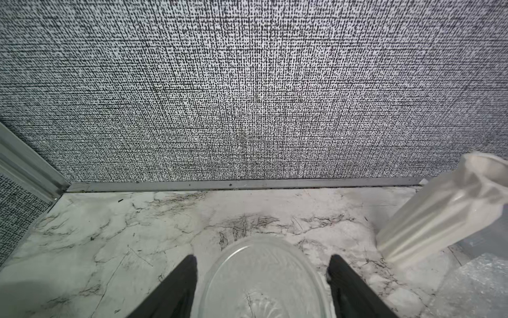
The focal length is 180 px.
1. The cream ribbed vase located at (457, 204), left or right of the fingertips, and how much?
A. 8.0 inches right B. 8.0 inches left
A
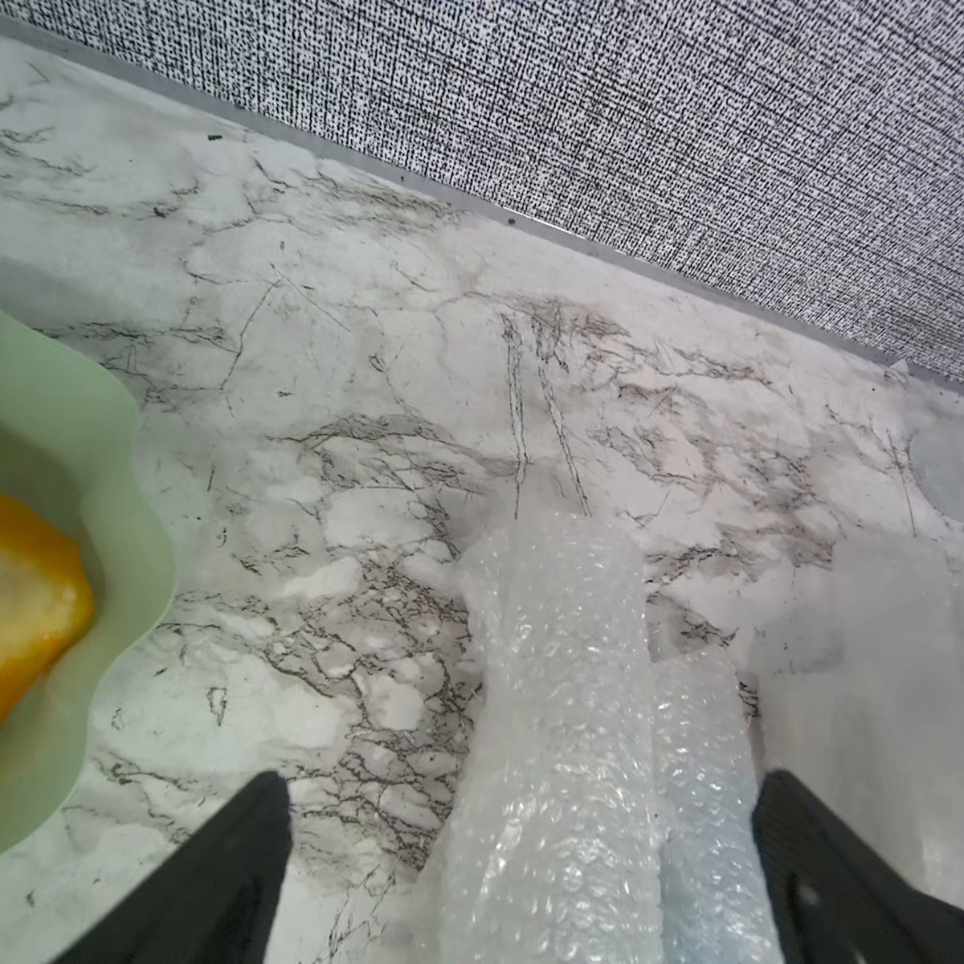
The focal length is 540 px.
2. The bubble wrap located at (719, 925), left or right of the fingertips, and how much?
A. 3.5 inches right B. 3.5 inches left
A
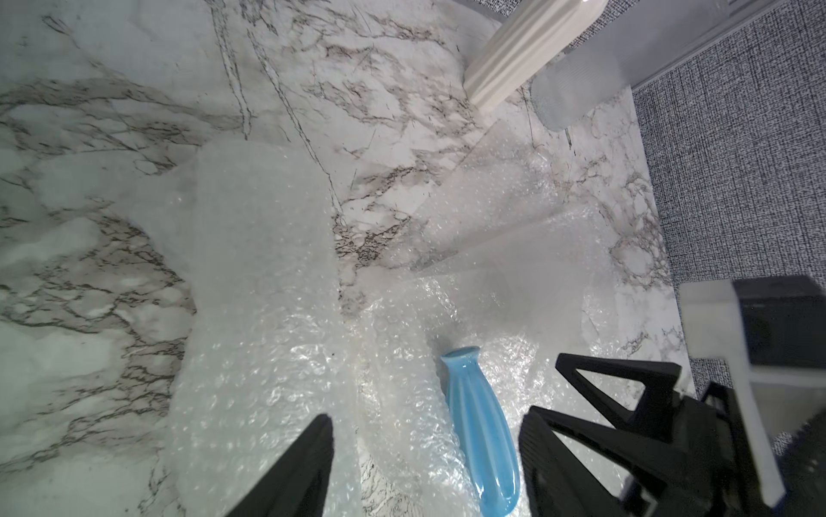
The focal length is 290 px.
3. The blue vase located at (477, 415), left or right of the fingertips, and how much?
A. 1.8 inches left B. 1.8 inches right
B
